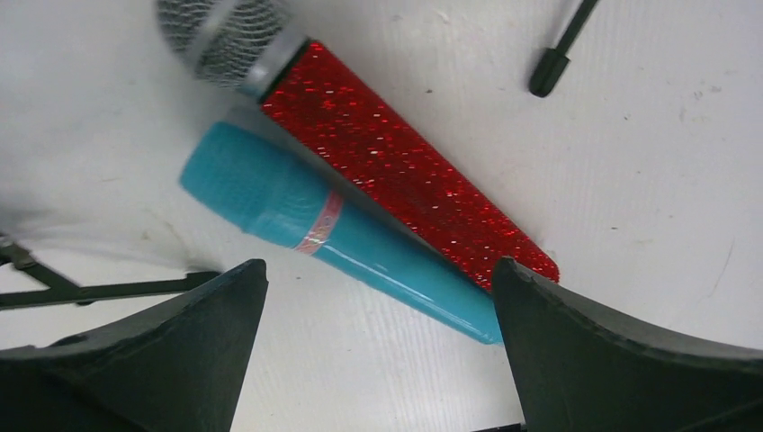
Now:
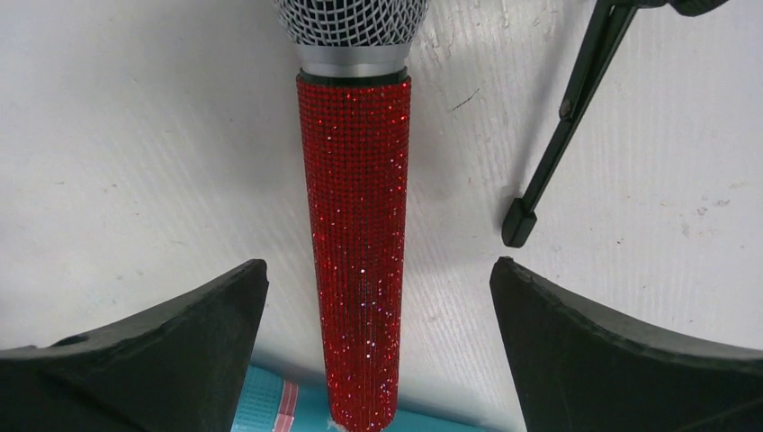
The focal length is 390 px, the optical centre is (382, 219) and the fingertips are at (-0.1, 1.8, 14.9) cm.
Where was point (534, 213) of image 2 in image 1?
[566, 57]
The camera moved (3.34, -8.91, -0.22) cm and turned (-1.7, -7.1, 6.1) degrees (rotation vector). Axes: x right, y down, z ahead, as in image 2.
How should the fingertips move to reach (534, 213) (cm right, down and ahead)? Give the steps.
Same point in image 1: (566, 57)
Lens distortion: small
With the camera's turn undone = (566, 57) rotated by (1.7, 7.1, -6.1) degrees = (611, 9)
Shift in y = 9 − 213 = -204 px
Pixels from centre = 9 − 219 = -210 px
Depth = (focal length × move down − pixels from centre × move ahead) ÷ shift = (390 × (-8.91) − (-210) × (-0.22)) ÷ (-204) = (-3474.9 − 46.2) ÷ (-204) = -3521.1 ÷ (-204) = 17.3 cm
Right of the camera = (x − centre x) × depth ÷ focal length = (534 − 382) × 17.3 ÷ 390 = 6.7 cm
Down from the camera = (y − centre y) × depth ÷ focal length = (213 − 219) × 17.3 ÷ 390 = -0.3 cm
Offset = (right, down, depth) − fingertips = (6.7, -0.3, 17.3) − (-0.1, 1.8, 14.9) = (6.8, -2.1, 2.4) cm
Would the fingertips close on that exact spot? no
